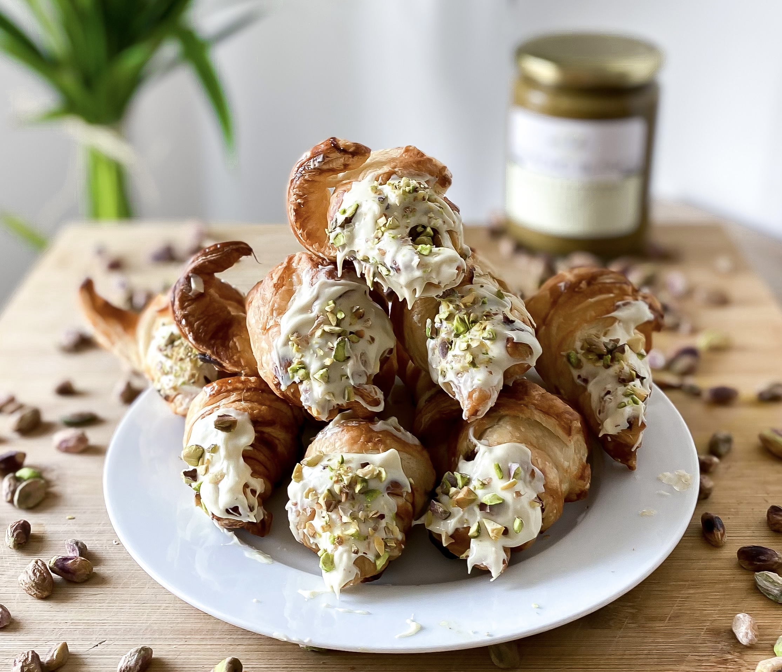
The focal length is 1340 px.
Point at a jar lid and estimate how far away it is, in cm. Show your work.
Pixel: (588, 59)
Endpoints: (516, 58), (661, 62)
Span in pixels = sqrt((661 - 516)**2 + (62 - 58)**2) = 145 px
Actual span ~ 6.8 cm
Distance from the camera = focal length * actual span / span in pixels = 1340 * 6.8 / 145 = 62.8 cm
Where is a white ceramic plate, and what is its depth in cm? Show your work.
Pixel: (422, 572)
Endpoints: (117, 535), (666, 554)
Span in pixels = sqrt((666 - 117)**2 + (554 - 535)**2) = 549 px
Actual span ~ 16.8 cm
Distance from the camera = focal length * actual span / span in pixels = 1340 * 16.8 / 549 = 41.0 cm
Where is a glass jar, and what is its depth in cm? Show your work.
Pixel: (582, 142)
Endpoints: (572, 250), (591, 34)
Span in pixels = sqrt((591 - 572)**2 + (250 - 34)**2) = 217 px
Actual span ~ 10.4 cm
Distance from the camera = focal length * actual span / span in pixels = 1340 * 10.4 / 217 = 64.2 cm
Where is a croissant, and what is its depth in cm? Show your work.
Pixel: (599, 351)
Endpoints: (575, 268), (632, 469)
Span in pixels = sqrt((632 - 575)**2 + (469 - 268)**2) = 209 px
Actual span ~ 7.0 cm
Distance from the camera = focal length * actual span / span in pixels = 1340 * 7.0 / 209 = 44.9 cm
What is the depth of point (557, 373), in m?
0.452
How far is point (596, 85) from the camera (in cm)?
62.0
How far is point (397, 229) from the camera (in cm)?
39.8
